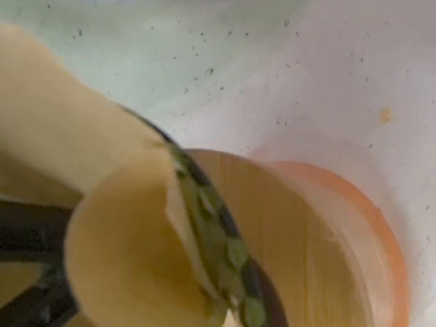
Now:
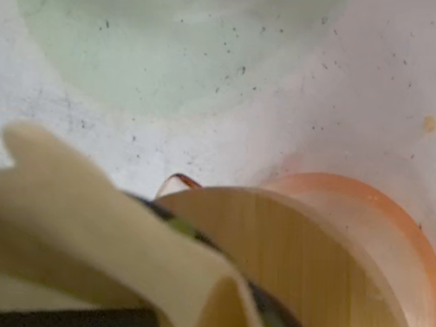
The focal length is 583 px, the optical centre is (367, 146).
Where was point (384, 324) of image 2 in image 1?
[337, 264]
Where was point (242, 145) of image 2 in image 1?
[210, 142]
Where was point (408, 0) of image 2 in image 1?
[364, 3]
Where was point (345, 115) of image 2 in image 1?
[307, 110]
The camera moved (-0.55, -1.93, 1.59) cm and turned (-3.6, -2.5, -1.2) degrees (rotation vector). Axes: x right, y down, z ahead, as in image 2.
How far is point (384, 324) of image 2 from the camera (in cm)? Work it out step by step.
In image 1: (337, 264)
Lens distortion: small, but non-square pixels can throw off triangulation
Depth by eye ≈ 13.3 cm
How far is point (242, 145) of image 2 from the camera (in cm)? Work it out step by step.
In image 1: (210, 142)
Lens distortion: small
Corrected for the turn = (210, 142) rotated by (3.6, 2.5, 1.2) degrees = (237, 103)
Disparity in y = 103 − 145 = -42 px
Pixels from centre = 103 − 146 = -43 px
Depth = (focal length × move down − pixels from centre × move ahead) / disparity = (583 × (-1.93) − (-43) × 1.59) / (-42) = (-1125.19 − (-68.37)) / (-42) = -1056.82 / (-42) = 25.2 cm
